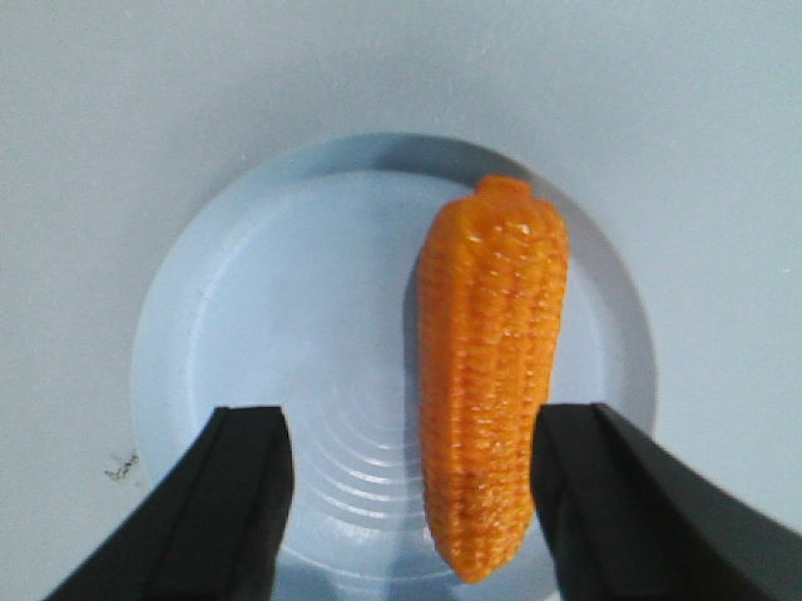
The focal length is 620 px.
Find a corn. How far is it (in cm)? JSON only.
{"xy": [494, 256], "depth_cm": 18.3}
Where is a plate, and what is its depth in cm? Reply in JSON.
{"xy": [280, 303], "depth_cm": 23.2}
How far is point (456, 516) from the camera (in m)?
0.202
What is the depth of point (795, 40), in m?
0.216
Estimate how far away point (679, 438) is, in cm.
23.5
